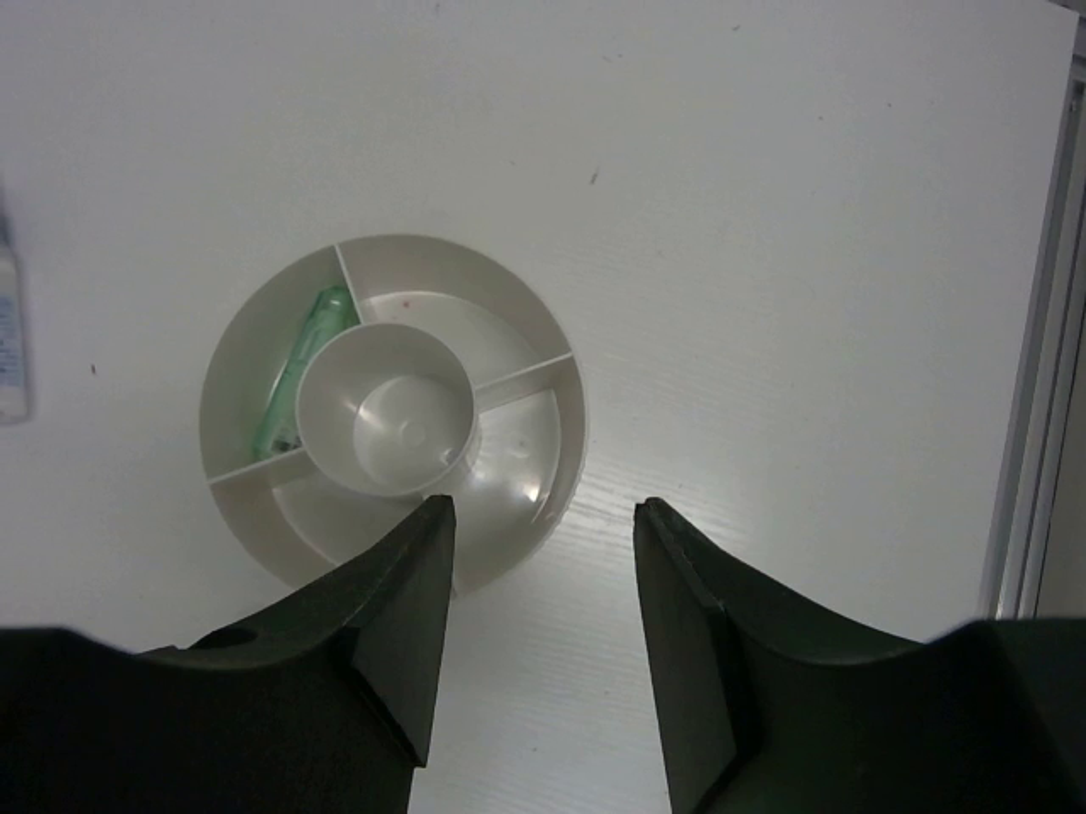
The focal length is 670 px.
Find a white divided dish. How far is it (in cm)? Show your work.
Location: (450, 394)
Endpoints: (201, 404), (585, 419)
Apparent size = sqrt((585 - 201)**2 + (419 - 404)**2) = 384 px
Actual size ~ 14.6 cm
Depth = focal length * actual size / apparent size = 670 * 14.6 / 384 = 25.5 cm
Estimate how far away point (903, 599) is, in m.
0.363
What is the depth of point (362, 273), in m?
0.277
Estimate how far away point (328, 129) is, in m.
0.362
